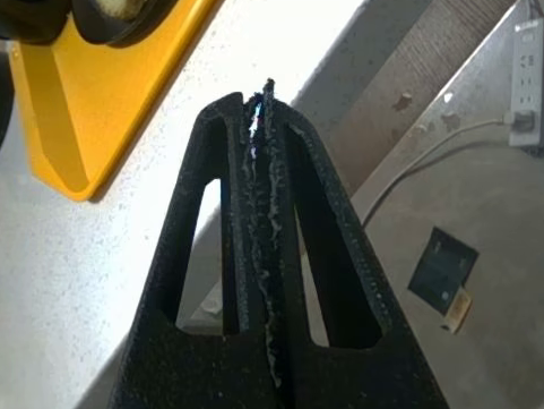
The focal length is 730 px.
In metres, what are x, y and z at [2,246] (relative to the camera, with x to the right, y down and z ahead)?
(-0.267, 0.041, 0.700)

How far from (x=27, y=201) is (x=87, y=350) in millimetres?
200

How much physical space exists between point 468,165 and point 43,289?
913mm

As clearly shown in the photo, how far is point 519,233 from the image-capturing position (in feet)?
4.051

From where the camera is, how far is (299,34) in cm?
39.0

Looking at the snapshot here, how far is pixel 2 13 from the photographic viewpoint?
1.994 ft

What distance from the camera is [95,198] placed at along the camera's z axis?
0.551 metres

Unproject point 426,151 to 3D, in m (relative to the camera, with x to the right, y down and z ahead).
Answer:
(0.285, -0.104, 1.408)

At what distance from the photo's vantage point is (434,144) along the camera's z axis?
1.396m

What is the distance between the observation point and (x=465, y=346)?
1285mm

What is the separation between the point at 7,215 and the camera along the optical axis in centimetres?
70.2

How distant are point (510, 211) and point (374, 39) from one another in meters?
0.947

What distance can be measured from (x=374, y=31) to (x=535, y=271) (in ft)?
3.042

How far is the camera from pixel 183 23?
458 mm

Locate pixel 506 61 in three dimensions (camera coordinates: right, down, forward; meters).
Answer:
(0.398, -0.249, 1.298)

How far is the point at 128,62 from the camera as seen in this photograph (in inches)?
21.14
